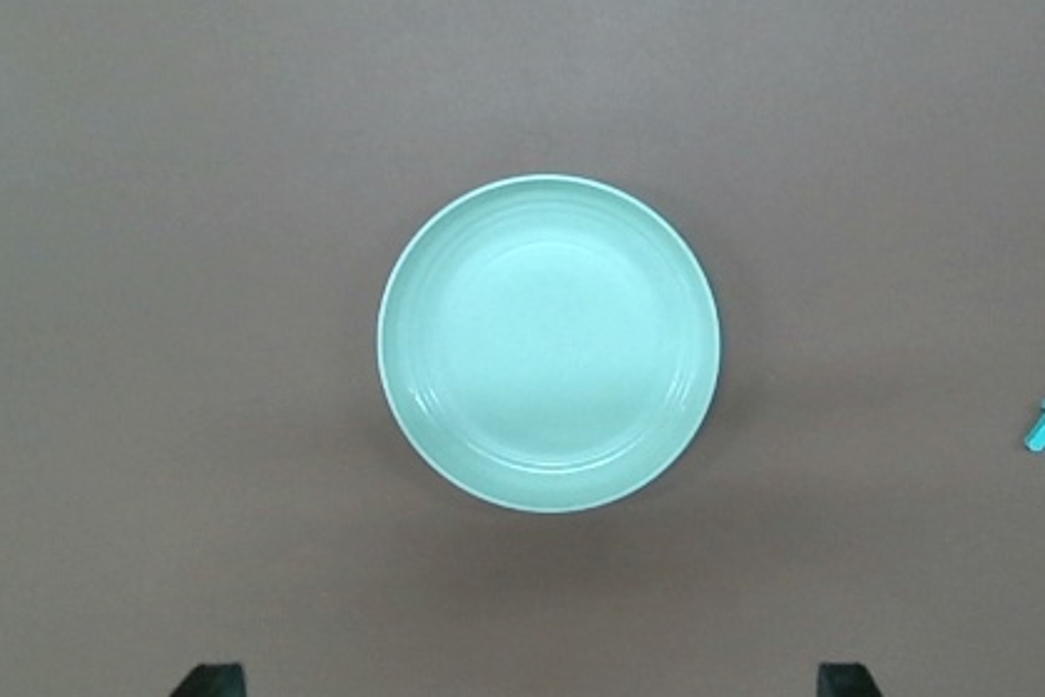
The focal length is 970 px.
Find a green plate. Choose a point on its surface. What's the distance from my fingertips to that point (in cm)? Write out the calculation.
Where the fingertips would meet: pixel (534, 684), depth ~ 16.4 cm
Green plate: pixel (551, 322), depth ~ 57.4 cm
Ahead = object depth - fingertip depth = 57.4 - 16.4 = 41.0 cm
Right of the fingertips ~ -1.6 cm
Down from the fingertips ~ -6.1 cm
Total distance = sqrt(ahead**2 + right**2 + down**2) = sqrt(41.0**2 + (-1.6)**2 + (-6.1)**2) = 41.5 cm
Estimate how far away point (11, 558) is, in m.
0.604
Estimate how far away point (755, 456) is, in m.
0.589
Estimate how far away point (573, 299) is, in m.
0.572
